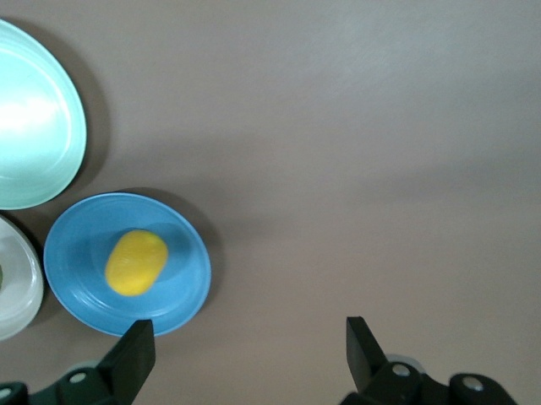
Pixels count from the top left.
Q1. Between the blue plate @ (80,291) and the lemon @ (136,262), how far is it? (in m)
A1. approx 0.127 metres

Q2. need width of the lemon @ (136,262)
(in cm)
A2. 5.7 centimetres

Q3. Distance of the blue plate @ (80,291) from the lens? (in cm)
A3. The camera is 42.3 centimetres from the blue plate @ (80,291).

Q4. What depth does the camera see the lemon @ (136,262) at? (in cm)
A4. Its depth is about 36.2 centimetres.

